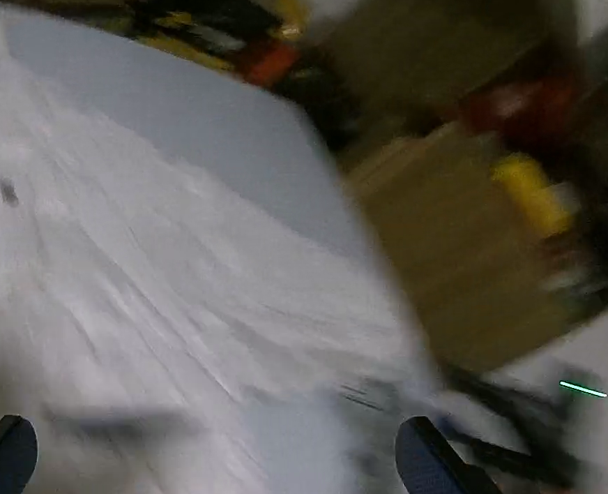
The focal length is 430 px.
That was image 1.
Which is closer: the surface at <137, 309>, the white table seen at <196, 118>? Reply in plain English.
Comparing the surface at <137, 309> with the white table seen at <196, 118>, the nearer to the camera is the surface at <137, 309>.
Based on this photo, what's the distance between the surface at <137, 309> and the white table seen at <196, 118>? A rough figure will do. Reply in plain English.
The distance of the surface at <137, 309> from the white table seen at <196, 118> is about 14 in.
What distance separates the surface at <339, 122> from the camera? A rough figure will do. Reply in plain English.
The distance between the lens and the surface at <339, 122> is 77 in.
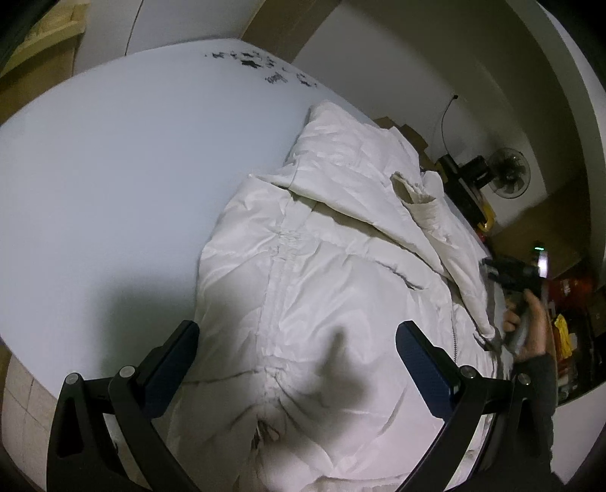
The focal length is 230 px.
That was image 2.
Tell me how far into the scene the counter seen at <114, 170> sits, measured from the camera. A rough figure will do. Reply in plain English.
Relative to the camera, the counter seen at <114, 170> sits at a depth of 6 in.
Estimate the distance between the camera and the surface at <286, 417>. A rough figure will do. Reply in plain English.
The surface at <286, 417> lies at roughly 4 in from the camera.
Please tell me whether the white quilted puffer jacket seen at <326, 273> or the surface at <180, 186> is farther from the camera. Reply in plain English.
Of the pair the white quilted puffer jacket seen at <326, 273> and the surface at <180, 186>, the one farther out is the surface at <180, 186>.
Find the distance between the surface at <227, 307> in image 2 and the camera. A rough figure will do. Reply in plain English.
The depth at the surface at <227, 307> in image 2 is 5 in.
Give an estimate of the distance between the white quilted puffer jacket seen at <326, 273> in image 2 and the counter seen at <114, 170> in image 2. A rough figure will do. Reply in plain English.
From the white quilted puffer jacket seen at <326, 273> in image 2 to the counter seen at <114, 170> in image 2 it is 8 in.
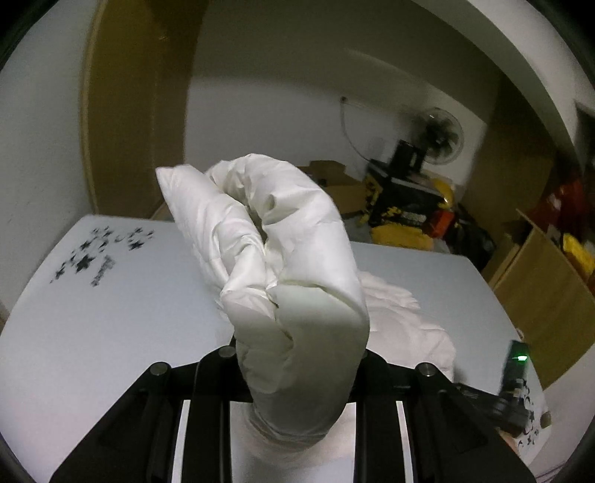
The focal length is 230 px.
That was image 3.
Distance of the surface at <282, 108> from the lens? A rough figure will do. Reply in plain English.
The surface at <282, 108> lies at roughly 55 in from the camera.
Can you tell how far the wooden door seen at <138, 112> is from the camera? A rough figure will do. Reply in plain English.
As far as I can tell, the wooden door seen at <138, 112> is 28 in from the camera.
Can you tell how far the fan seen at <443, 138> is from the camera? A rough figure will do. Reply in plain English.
The estimated depth of the fan seen at <443, 138> from the camera is 48 in.
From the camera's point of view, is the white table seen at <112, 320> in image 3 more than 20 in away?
No
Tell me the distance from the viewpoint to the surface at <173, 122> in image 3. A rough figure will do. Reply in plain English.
The depth of the surface at <173, 122> in image 3 is 45 in.
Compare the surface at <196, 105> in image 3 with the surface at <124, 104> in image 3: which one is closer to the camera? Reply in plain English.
Comparing the surface at <196, 105> in image 3 and the surface at <124, 104> in image 3, the smaller distance from the camera belongs to the surface at <124, 104> in image 3.
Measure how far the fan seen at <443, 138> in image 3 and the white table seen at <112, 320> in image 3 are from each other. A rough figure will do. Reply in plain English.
The real-world distance between the fan seen at <443, 138> in image 3 and the white table seen at <112, 320> in image 3 is approximately 75 in.
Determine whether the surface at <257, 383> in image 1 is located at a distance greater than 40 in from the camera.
No
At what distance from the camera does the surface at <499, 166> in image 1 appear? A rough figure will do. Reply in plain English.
The range from the camera to the surface at <499, 166> in image 1 is 59 in.
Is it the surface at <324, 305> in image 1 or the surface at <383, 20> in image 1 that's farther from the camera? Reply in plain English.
For the surface at <324, 305> in image 1 versus the surface at <383, 20> in image 1, the deeper object is the surface at <383, 20> in image 1.
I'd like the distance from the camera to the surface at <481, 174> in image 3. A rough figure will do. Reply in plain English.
Relative to the camera, the surface at <481, 174> in image 3 sits at a depth of 62 in.
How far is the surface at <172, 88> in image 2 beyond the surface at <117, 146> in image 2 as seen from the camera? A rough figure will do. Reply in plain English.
Measured from the camera, the surface at <172, 88> in image 2 sits behind the surface at <117, 146> in image 2 by 3 in.
